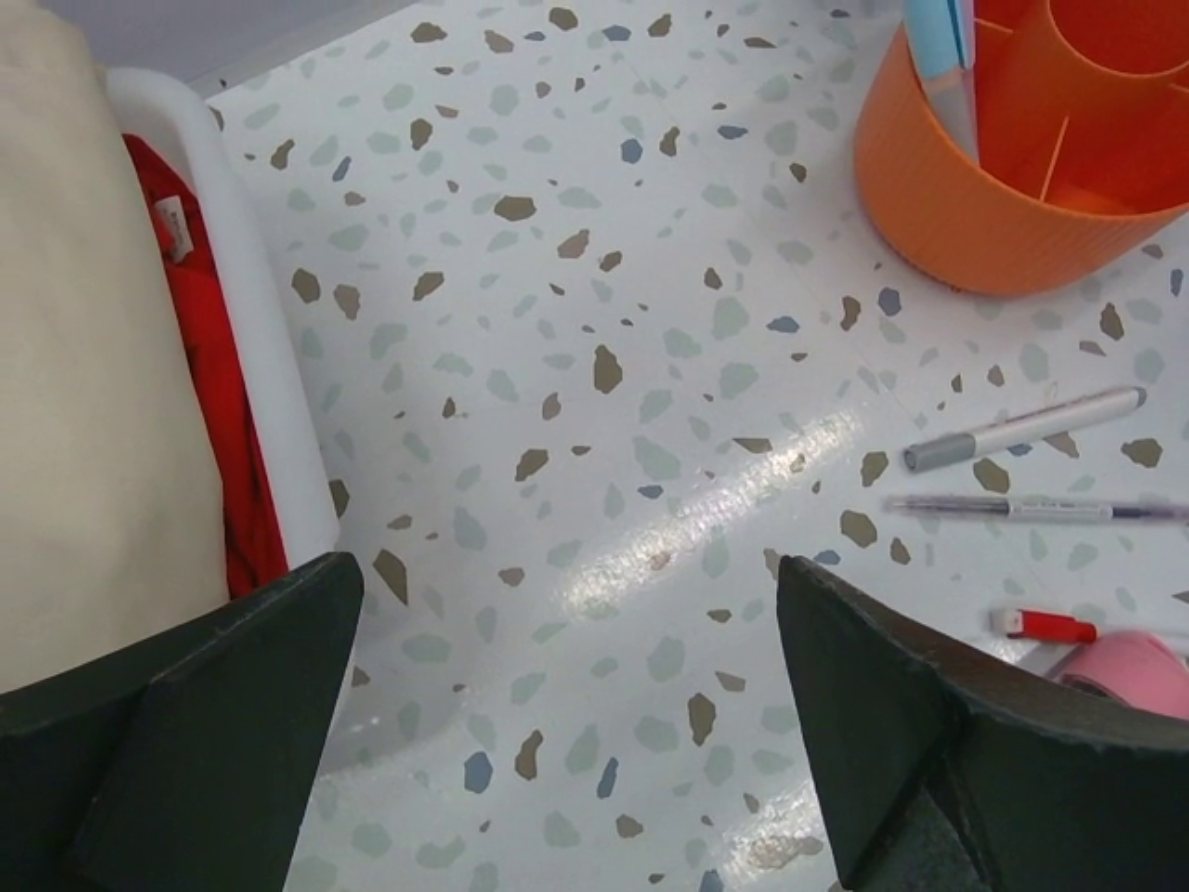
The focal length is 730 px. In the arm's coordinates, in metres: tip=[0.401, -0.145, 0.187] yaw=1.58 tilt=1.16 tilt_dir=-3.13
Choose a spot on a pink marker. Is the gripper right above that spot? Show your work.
Pink marker: pixel (1134, 671)
Going straight down, the gripper lands at: (585, 635)
Error right in the image: about 0.214 m
Error up in the image: about -0.016 m
Image right, in the arm's axes = (cos(yaw), sin(yaw)) = (cos(1.58), sin(1.58)) = (-0.009, 1.000)
Image up, in the arm's axes = (-sin(yaw), cos(yaw)) = (-1.000, -0.009)
Move = error right * image right + error up * image up = 0.214 * (-0.009, 1.000) + (-0.016) * (-1.000, -0.009) = (0.014, 0.214) m
New position = tip + move = (0.401, -0.145) + (0.014, 0.214) = (0.415, 0.069) m
Distance to move = sqrt(0.014^2 + 0.214^2) = 0.214 m
Lined up (within 0.02 m)? 0.214 >= 0.02, so no
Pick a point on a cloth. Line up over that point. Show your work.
Cloth: pixel (75, 372)
Going straight down, the gripper lands at: (585, 635)
Error right in the image: about -0.143 m
Error up in the image: about 0.063 m
Image right, in the arm's axes = (cos(yaw), sin(yaw)) = (cos(1.58), sin(1.58)) = (-0.009, 1.000)
Image up, in the arm's axes = (-sin(yaw), cos(yaw)) = (-1.000, -0.009)
Move = error right * image right + error up * image up = -0.143 * (-0.009, 1.000) + 0.063 * (-1.000, -0.009) = (-0.062, -0.144) m
New position = tip + move = (0.401, -0.145) + (-0.062, -0.144) = (0.339, -0.289) m
Distance to move = sqrt((-0.062)^2 + (-0.144)^2) = 0.157 m
Lined up already (within 0.02 m)? 0.157 >= 0.02, so no
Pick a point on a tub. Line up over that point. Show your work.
Tub: pixel (985, 223)
Going straight down, the gripper lands at: (585, 635)
Error right in the image: about 0.169 m
Error up in the image: about 0.163 m
Image right, in the arm's axes = (cos(yaw), sin(yaw)) = (cos(1.58), sin(1.58)) = (-0.009, 1.000)
Image up, in the arm's axes = (-sin(yaw), cos(yaw)) = (-1.000, -0.009)
Move = error right * image right + error up * image up = 0.169 * (-0.009, 1.000) + 0.163 * (-1.000, -0.009) = (-0.165, 0.168) m
New position = tip + move = (0.401, -0.145) + (-0.165, 0.168) = (0.236, 0.023) m
Distance to move = sqrt((-0.165)^2 + 0.168^2) = 0.235 m
Lined up already (within 0.02 m)? 0.235 >= 0.02, so no
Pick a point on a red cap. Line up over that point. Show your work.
Red cap: pixel (1041, 627)
Going straight down, the gripper lands at: (585, 635)
Error right in the image: about 0.196 m
Error up in the image: about 0.003 m
Image right, in the arm's axes = (cos(yaw), sin(yaw)) = (cos(1.58), sin(1.58)) = (-0.009, 1.000)
Image up, in the arm's axes = (-sin(yaw), cos(yaw)) = (-1.000, -0.009)
Move = error right * image right + error up * image up = 0.196 * (-0.009, 1.000) + 0.003 * (-1.000, -0.009) = (-0.005, 0.196) m
New position = tip + move = (0.401, -0.145) + (-0.005, 0.196) = (0.396, 0.051) m
Distance to move = sqrt((-0.005)^2 + 0.196^2) = 0.196 m
Lined up already (within 0.02 m)? 0.196 >= 0.02, so no
